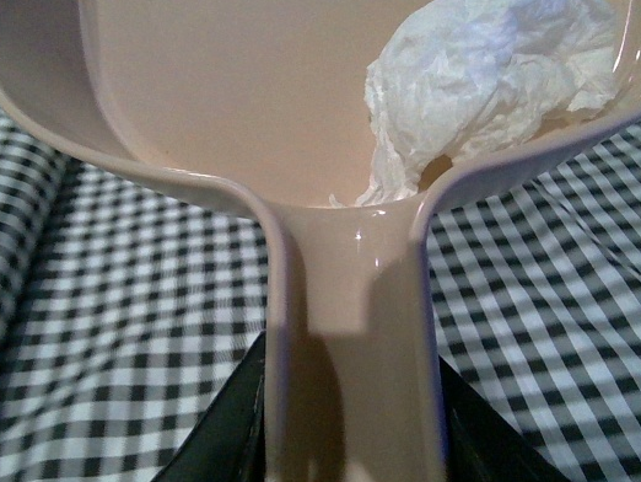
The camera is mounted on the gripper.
[request] How far off is the checked bedsheet at (89, 351) from whoever took this picture?
[reply] 12.6 inches
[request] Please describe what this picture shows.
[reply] A glossy beige scoop-like object with a crumpled white tissue in it is held above a black and white checked fabric.
[request] For the spot at pixel (76, 427) and the spot at pixel (323, 67), whose distance to the camera is larger?
[reply] The spot at pixel (76, 427)
[request] distance from camera to the spot at pixel (241, 402)?
[reply] 3.1 inches
[request] Pick the farther one: the trash at (480, 67) or the spot at pixel (554, 327).
[reply] The spot at pixel (554, 327)
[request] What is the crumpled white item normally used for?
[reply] It appears to be a tissue, which is normally used for wiping or cleaning.
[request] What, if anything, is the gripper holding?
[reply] The handle of a beige scoop-like object
